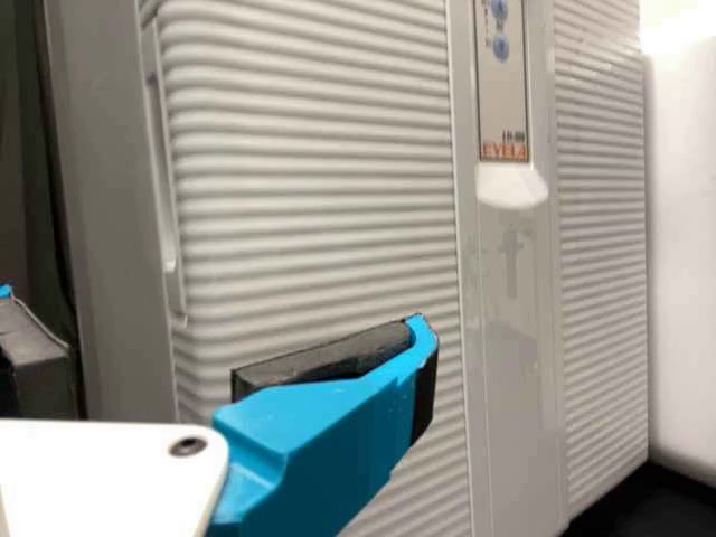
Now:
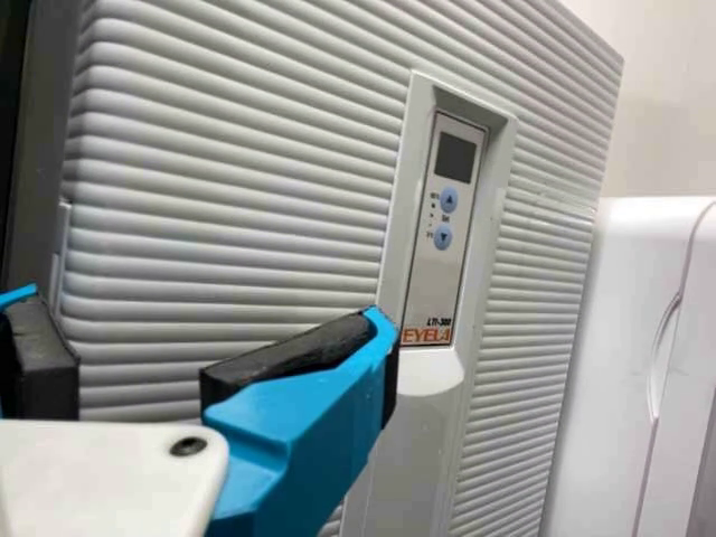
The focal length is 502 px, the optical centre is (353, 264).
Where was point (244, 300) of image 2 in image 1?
[331, 97]
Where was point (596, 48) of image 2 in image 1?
out of view
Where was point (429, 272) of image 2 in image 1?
[495, 83]
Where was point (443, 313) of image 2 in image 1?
[516, 127]
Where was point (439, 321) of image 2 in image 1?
[513, 136]
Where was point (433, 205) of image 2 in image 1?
[486, 11]
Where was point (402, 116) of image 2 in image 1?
out of view
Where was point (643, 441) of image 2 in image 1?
out of view
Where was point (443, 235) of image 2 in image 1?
[501, 44]
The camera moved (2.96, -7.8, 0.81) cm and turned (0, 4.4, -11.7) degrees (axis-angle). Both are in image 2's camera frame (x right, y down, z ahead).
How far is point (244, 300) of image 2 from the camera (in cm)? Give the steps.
Same point in image 1: (331, 97)
Lens distortion: small
Without the rotation = (331, 97) rotated by (0, -4.4, 11.7) degrees = (327, 91)
Parallax in y = 91 - 300 = -209 px
Pixels from centre = 91 - 264 = -173 px
Depth = (focal length · move down - pixels from centre · move ahead) / parallax = (502 · (-7.8) - (-173) · 0.81) / (-209) = (-3915.6 - (-140.13)) / (-209) = -3775.47 / (-209) = 18.1 cm
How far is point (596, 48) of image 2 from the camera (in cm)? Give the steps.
Same point in image 1: out of view, so can't triangulate
Depth ≈ 30.5 cm
